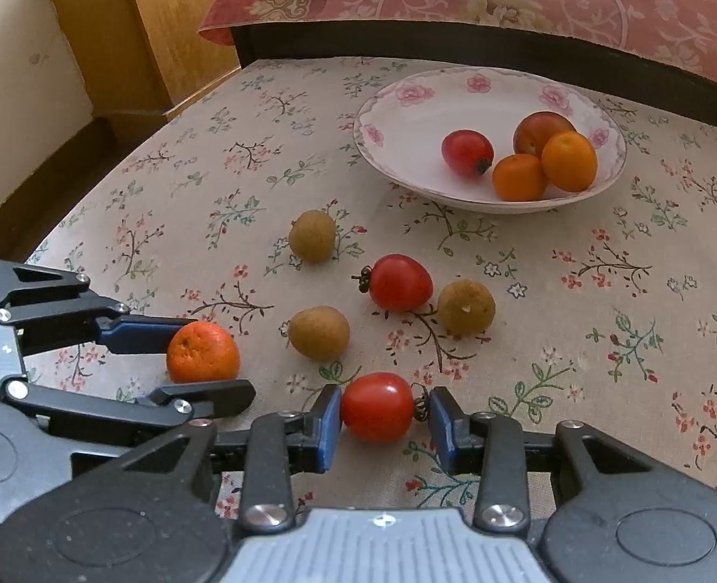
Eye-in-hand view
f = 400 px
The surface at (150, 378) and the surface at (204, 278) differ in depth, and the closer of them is the surface at (150, 378).
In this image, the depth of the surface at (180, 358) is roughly 16.7 centimeters.
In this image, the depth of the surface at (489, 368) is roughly 17.2 centimeters.
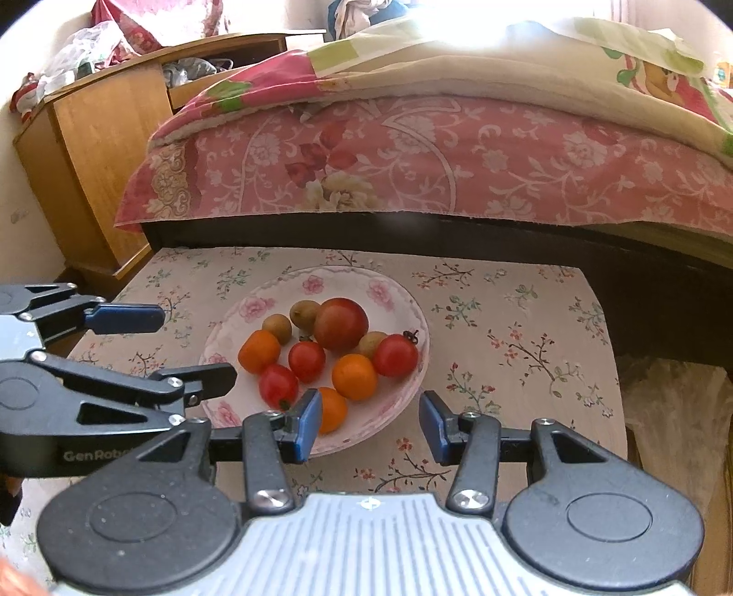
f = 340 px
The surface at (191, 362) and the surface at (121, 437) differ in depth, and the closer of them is the surface at (121, 437).
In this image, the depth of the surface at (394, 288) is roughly 28.3 centimeters.
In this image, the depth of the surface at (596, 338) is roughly 24.9 centimeters.
